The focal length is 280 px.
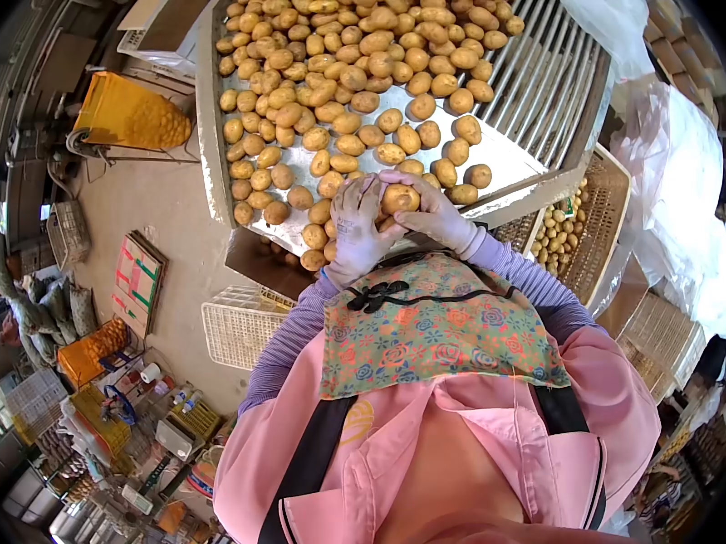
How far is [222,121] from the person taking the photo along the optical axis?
510 millimetres

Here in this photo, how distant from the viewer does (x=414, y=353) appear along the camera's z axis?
227 mm

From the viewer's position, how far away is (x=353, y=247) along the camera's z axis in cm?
38.2

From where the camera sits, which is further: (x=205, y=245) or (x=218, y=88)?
(x=205, y=245)

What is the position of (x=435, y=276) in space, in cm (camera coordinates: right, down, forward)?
(9.2, 0.6, 34.4)

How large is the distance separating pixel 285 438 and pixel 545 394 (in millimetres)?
221

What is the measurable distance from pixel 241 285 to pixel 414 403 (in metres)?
1.544

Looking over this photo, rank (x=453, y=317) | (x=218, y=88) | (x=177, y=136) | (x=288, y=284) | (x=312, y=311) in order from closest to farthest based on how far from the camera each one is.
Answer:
(x=453, y=317)
(x=312, y=311)
(x=218, y=88)
(x=288, y=284)
(x=177, y=136)

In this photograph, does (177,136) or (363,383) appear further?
(177,136)

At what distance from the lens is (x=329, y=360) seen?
26.1 centimetres

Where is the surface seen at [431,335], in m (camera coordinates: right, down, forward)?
(0.061, 0.056, 0.238)

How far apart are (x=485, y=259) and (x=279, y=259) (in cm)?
78.9

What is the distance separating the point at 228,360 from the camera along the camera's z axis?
1.318 meters

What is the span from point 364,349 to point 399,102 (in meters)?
0.491

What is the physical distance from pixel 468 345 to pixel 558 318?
0.626 ft

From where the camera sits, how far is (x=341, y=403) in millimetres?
217

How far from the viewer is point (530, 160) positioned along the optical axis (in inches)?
19.18

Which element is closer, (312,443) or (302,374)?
(312,443)

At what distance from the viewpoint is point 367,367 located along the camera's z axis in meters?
0.236

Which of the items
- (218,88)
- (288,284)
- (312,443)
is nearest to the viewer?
(312,443)

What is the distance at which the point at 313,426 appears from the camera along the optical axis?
204 mm

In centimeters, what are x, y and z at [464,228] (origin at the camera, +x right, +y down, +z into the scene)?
(14.2, -6.0, 36.8)

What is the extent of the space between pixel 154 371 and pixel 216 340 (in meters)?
1.194
